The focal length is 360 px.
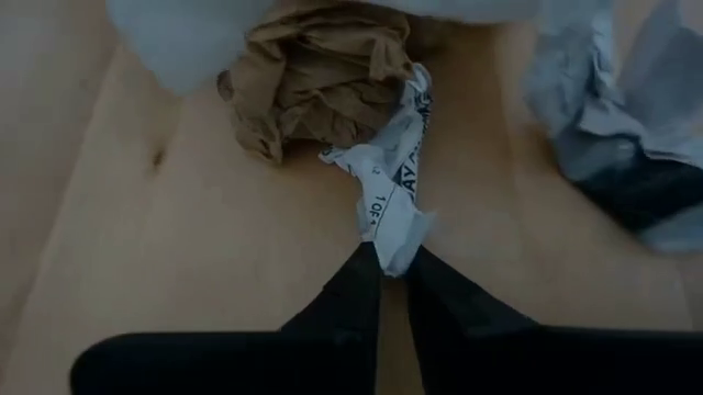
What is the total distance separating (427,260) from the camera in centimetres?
8.8

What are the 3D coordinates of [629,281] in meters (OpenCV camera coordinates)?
(0.080, 0.026, 0.103)

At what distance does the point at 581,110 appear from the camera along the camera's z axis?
0.111 m

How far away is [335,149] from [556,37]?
0.078 m

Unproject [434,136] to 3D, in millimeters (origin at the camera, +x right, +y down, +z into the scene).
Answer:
(27, -23, 133)

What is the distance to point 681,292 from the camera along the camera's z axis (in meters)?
0.100

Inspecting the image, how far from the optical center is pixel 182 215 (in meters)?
0.132

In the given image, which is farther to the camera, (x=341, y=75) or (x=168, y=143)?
(x=168, y=143)

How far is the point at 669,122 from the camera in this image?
0.104m

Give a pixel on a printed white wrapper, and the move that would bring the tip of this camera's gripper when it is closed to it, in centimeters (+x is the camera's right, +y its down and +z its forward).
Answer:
(393,187), offset (-0.2, -2.1, -0.8)

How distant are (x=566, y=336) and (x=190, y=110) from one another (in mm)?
164

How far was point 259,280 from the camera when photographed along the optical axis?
0.117 meters

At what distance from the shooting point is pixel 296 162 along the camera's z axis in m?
0.132

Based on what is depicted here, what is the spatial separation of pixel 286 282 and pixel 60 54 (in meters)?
0.186

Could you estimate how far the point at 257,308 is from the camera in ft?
0.373

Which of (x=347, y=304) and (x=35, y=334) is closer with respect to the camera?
(x=347, y=304)

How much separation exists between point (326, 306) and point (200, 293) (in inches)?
2.92
